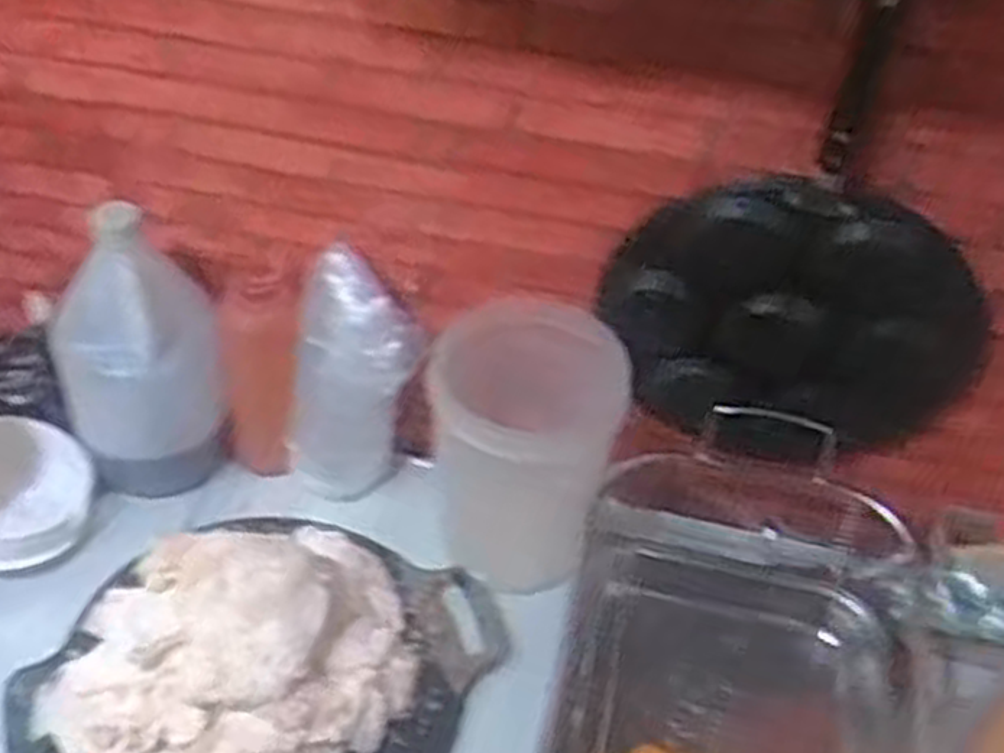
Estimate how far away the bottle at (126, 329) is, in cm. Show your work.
Endpoints: (100, 203), (183, 492)
Actual size: about 26.9 cm
Apparent size = sqrt((183 - 100)^2 + (492 - 203)^2) = 301 px
Focal length: about 1110 px
Depth = focal length * actual size / apparent size = 1110 * 26.9 / 301 = 99.2 cm
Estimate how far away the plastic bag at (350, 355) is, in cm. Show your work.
Endpoints: (356, 251), (329, 498)
Actual size: about 22.3 cm
Apparent size = sqrt((356 - 329)^2 + (498 - 251)^2) = 248 px
Depth = focal length * actual size / apparent size = 1110 * 22.3 / 248 = 99.8 cm
